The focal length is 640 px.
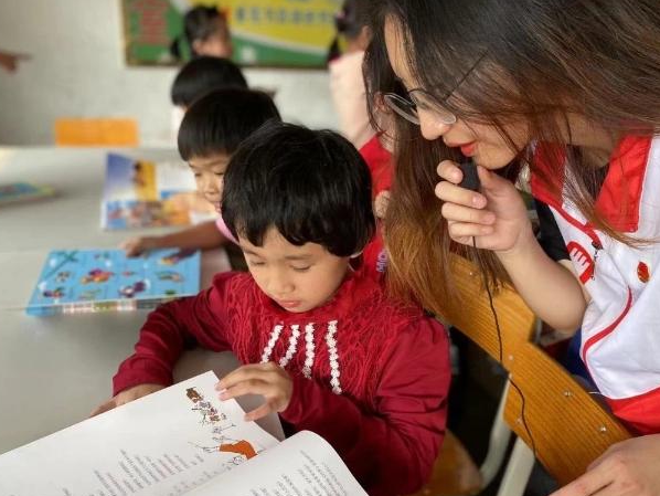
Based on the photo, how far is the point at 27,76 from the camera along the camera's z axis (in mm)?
3152

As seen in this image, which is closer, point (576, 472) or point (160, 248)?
point (576, 472)

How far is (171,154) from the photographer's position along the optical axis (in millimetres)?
2156

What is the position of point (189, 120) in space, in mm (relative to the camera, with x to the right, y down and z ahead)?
(-258, -232, 1203)

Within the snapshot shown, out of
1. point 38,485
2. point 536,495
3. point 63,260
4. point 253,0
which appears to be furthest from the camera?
point 253,0

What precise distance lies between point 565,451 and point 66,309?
799mm

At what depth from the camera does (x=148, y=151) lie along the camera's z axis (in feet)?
7.18

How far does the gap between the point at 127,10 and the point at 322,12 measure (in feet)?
3.14

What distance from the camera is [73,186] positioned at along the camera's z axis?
5.93 feet

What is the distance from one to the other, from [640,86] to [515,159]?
0.22 metres

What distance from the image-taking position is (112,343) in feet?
3.21

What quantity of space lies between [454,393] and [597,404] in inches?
52.9

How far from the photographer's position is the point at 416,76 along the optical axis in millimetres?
617

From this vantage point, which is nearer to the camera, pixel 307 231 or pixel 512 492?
pixel 307 231

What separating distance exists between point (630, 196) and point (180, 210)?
1127mm

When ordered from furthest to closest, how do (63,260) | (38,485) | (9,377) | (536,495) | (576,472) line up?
(536,495), (63,260), (9,377), (576,472), (38,485)

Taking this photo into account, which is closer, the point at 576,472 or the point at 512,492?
the point at 576,472

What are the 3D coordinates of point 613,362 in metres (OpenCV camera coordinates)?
(0.33, 0.13, 0.74)

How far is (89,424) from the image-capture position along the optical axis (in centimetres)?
68

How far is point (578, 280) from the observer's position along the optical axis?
87 centimetres

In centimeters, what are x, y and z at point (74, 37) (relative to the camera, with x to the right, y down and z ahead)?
(-121, -100, 315)

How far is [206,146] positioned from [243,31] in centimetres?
232

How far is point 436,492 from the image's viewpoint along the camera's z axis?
103 cm
